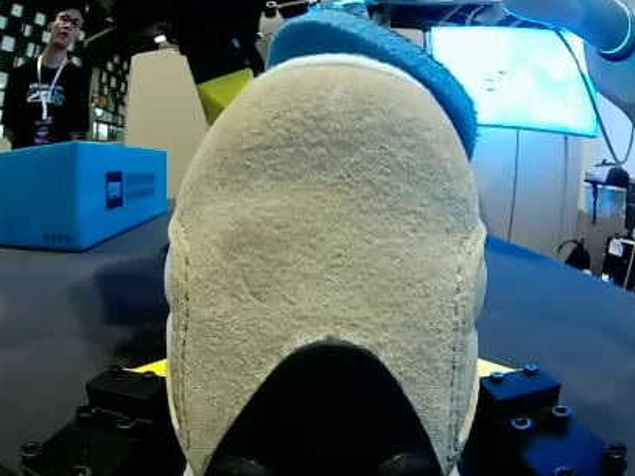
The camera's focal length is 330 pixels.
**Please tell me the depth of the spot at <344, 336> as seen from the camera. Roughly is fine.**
6 centimeters

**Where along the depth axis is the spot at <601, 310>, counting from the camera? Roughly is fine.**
21 centimeters

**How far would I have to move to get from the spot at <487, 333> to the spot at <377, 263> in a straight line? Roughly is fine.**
18 centimeters

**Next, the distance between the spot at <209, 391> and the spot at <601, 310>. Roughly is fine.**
32 centimeters

